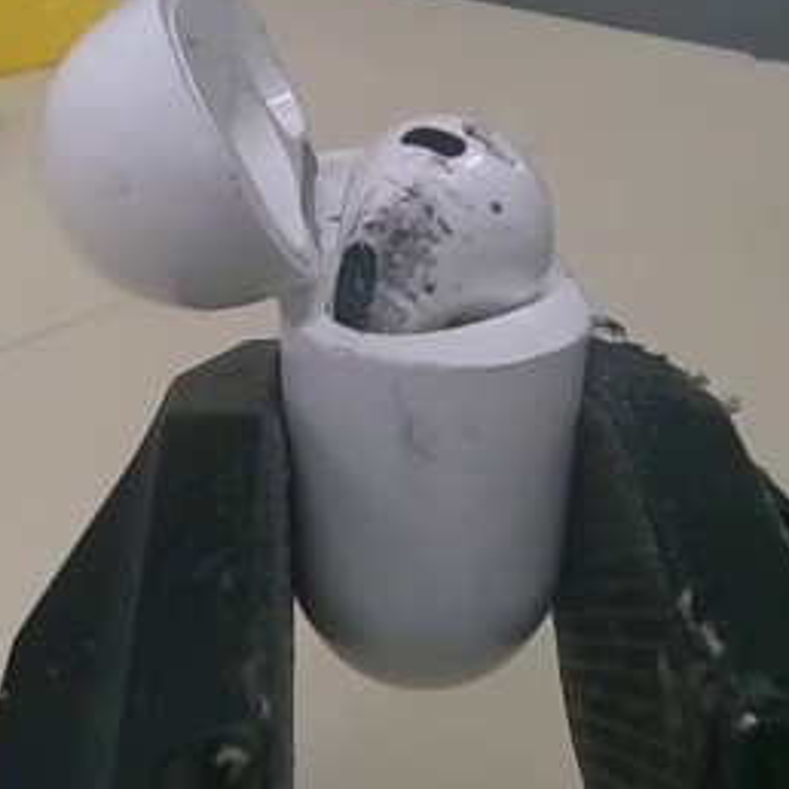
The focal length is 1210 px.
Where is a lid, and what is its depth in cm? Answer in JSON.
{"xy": [148, 142], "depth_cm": 7.0}
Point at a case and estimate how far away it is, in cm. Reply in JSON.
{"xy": [414, 524], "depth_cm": 7.5}
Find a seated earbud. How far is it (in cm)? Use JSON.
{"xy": [435, 227], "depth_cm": 7.3}
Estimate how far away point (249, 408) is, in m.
0.076
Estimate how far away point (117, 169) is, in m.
0.071
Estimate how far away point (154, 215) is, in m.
0.071
